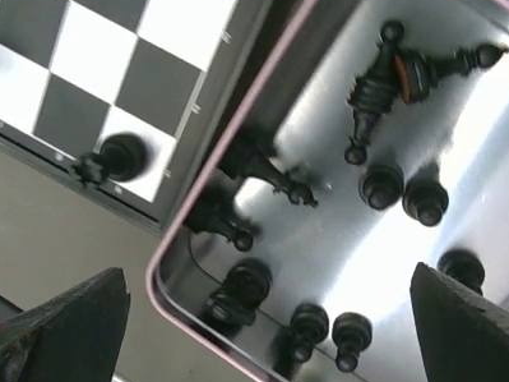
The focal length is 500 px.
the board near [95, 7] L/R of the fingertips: Left
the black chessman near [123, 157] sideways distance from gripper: Left by 7.1 centimeters
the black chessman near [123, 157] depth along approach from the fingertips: 9.0 centimeters
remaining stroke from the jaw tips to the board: 13.9 centimeters
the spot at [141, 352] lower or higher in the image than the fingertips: Lower
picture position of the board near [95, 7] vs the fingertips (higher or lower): Higher
